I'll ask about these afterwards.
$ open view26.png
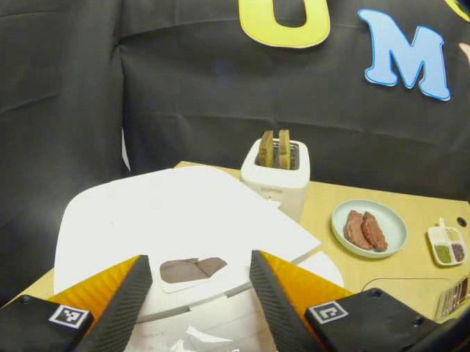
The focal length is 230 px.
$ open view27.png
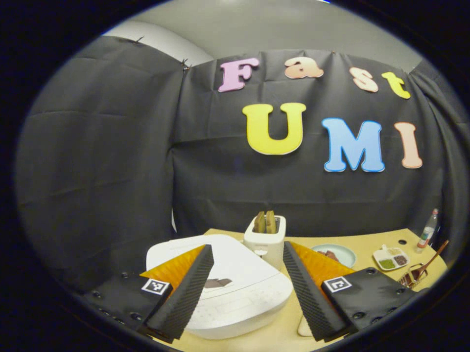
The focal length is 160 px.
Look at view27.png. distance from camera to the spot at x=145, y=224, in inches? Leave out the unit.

31.4

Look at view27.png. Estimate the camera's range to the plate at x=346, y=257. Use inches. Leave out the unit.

15.3

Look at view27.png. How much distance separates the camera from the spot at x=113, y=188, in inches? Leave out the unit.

25.1

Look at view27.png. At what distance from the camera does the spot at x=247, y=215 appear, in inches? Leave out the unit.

32.9

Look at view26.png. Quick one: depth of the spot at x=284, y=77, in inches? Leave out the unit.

24.4

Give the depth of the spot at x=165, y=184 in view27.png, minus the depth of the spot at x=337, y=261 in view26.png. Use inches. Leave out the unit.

23.4

